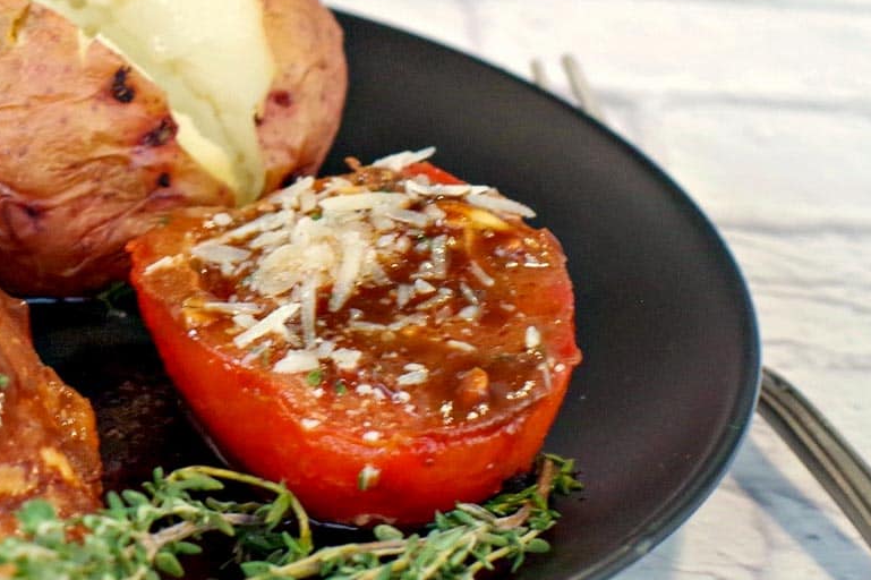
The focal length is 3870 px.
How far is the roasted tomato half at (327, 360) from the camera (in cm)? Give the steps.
Edge pixels: (128, 281), (573, 283)
Actual size ≈ 5.9 cm
Size in the image = √((573 − 128)² + (283 − 281)²) = 445 px
Distance from the camera = focal length × actual size ÷ size in the image = 3870 × 5.9 ÷ 445 = 51.3 cm
